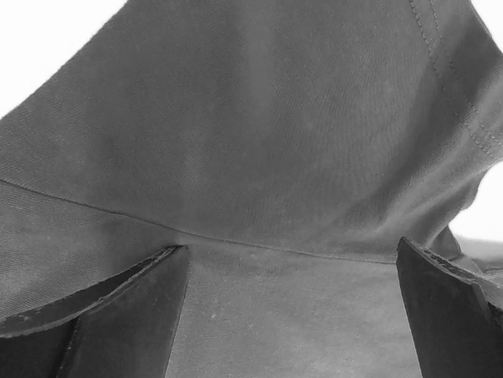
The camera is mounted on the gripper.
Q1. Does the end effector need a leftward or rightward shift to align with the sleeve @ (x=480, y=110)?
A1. right

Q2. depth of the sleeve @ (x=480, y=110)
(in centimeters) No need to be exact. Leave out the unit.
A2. 15

